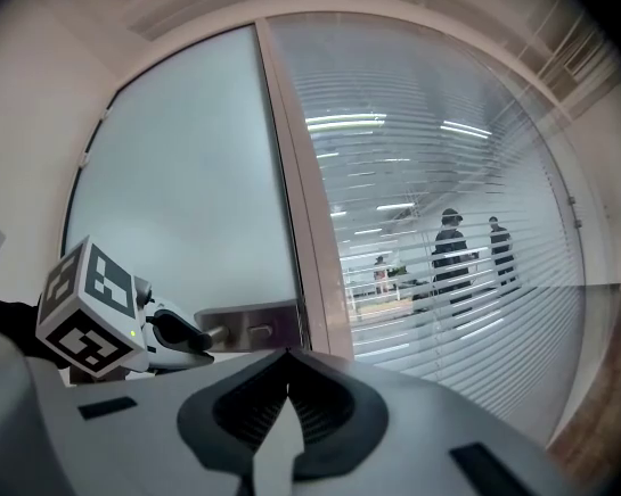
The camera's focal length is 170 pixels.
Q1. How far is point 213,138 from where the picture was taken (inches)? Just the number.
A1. 12.6

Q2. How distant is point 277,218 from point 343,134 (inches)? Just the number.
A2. 8.0

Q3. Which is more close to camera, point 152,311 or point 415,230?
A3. point 152,311

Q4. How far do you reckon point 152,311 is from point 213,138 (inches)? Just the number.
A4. 14.6

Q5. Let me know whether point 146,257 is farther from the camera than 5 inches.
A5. Yep

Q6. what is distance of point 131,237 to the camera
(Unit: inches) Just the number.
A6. 11.1

